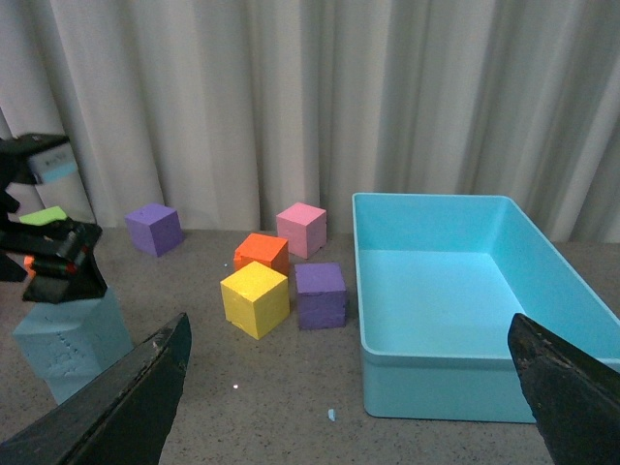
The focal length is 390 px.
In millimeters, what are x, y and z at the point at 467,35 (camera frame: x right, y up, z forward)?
(222, 286, 542)

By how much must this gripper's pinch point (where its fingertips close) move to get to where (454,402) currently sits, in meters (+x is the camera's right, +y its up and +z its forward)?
(0.125, -0.130, 0.252)

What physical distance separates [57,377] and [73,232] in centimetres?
15.2

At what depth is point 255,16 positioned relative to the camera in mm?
563

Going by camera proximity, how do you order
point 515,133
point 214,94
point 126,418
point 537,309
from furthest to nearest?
point 515,133, point 214,94, point 537,309, point 126,418

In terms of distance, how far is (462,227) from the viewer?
61.5 cm

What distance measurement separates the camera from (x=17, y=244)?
0.921ft

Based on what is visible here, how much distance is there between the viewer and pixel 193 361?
44.3 cm

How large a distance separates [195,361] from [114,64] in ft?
1.439

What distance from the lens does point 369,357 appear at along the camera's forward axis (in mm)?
329

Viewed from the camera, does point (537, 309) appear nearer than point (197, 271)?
Yes

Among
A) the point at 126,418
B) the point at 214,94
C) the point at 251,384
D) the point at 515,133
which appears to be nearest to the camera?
the point at 126,418

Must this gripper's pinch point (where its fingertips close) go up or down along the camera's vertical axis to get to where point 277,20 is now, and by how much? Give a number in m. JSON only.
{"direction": "up", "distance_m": 0.329}

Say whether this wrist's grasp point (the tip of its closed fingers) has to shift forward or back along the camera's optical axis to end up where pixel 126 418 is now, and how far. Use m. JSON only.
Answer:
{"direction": "back", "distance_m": 0.030}

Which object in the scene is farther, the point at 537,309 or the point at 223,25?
the point at 223,25

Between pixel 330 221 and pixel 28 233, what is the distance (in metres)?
0.521

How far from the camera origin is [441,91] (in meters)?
0.609

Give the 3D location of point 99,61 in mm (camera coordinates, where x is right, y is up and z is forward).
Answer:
(-303, 252, 548)

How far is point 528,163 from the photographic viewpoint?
0.626 meters

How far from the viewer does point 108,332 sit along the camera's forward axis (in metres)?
0.360

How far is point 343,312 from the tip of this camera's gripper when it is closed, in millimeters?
382

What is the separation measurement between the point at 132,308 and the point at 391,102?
0.495 metres

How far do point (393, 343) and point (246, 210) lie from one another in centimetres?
36.3

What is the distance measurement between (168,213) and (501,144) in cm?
57.3

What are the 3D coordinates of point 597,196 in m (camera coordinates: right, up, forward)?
(0.505, 0.072, 0.672)

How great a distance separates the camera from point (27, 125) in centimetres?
60.6

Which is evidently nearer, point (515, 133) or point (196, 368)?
point (196, 368)
